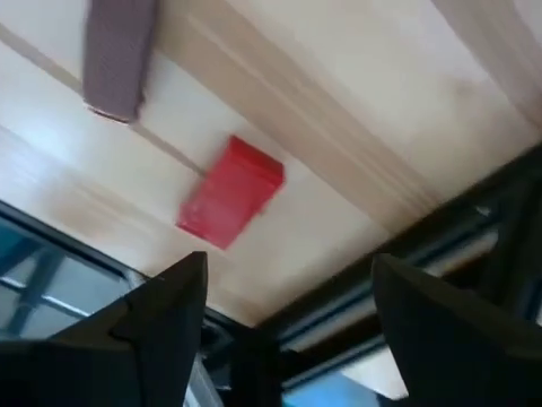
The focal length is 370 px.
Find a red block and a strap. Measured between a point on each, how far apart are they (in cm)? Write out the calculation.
Red block: at (230, 208), depth ≈ 20.0 cm
Strap: at (120, 57), depth ≈ 14.5 cm
Gap across the image ≈ 7.3 cm
Depth gap = 20.0 − 14.5 = 5.5 cm
Total distance = √(gap across the image² + depth gap²) = √(7.3² + 5.5²) = 9.1 cm
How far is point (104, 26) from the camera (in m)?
0.14
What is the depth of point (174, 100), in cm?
17.9
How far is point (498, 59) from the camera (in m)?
0.16
